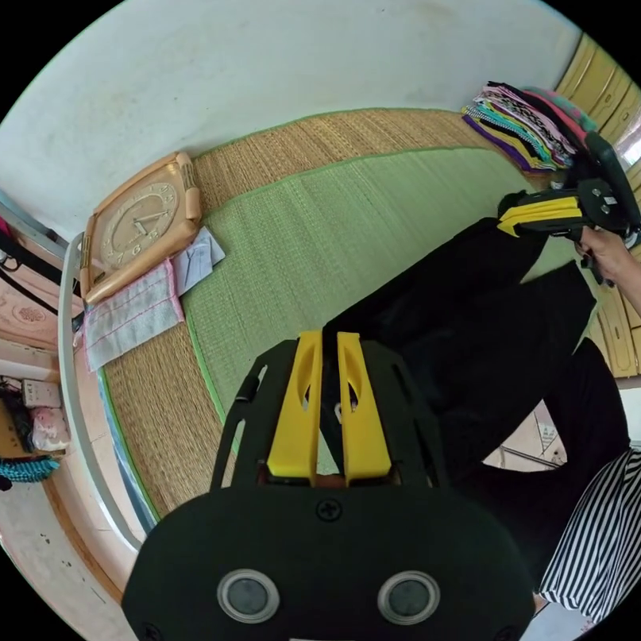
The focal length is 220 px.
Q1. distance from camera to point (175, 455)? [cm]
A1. roughly 34.8 cm

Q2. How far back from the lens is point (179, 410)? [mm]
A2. roughly 374 mm

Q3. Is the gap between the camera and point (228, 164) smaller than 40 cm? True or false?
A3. false

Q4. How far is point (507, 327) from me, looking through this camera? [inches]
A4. roughly 15.4 in

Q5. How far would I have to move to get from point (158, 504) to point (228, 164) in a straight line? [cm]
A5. roughly 88.5 cm

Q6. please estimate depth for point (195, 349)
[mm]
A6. roughly 404 mm

